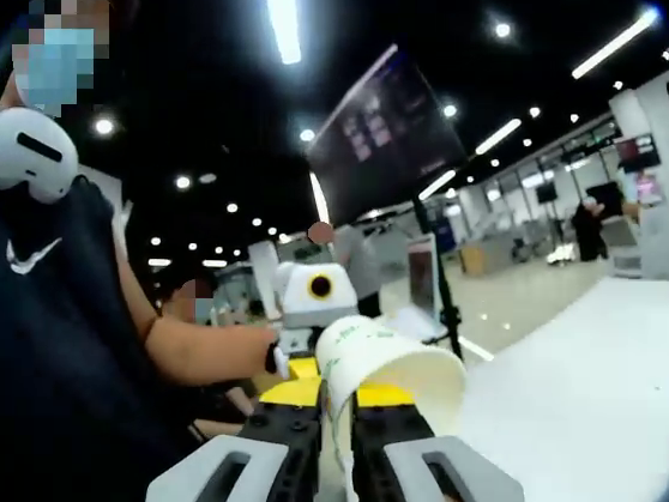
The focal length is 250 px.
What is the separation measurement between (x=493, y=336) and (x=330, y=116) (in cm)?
265.0

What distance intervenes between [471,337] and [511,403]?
2471mm

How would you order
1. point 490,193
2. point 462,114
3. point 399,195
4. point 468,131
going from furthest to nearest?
point 490,193, point 468,131, point 462,114, point 399,195

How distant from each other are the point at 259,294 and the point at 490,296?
5.255m

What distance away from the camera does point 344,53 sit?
1720 millimetres

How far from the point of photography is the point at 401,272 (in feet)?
20.924

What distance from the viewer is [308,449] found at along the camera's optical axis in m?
0.053

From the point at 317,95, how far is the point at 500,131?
10.456 feet

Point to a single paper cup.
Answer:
(401, 364)

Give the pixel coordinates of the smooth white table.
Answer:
(609, 382)

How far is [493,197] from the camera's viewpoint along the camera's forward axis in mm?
4852

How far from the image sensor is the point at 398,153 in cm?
59.4

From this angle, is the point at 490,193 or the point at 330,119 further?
the point at 490,193

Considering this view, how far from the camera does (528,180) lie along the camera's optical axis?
13.771ft

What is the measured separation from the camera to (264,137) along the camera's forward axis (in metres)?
2.779

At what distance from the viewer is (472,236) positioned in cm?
518.8

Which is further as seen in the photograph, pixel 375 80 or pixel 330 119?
pixel 330 119

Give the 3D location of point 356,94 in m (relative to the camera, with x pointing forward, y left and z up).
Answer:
(0.638, -0.064, 0.460)

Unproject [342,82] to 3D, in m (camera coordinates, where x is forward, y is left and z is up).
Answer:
(2.112, -0.078, 1.678)
